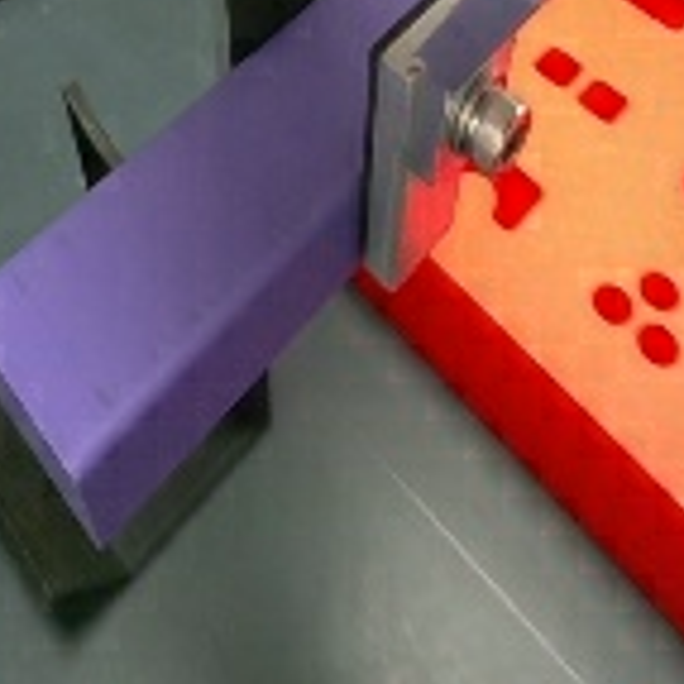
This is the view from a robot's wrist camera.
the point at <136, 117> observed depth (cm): 40.6
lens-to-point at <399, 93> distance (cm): 12.2
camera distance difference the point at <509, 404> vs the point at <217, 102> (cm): 16.0
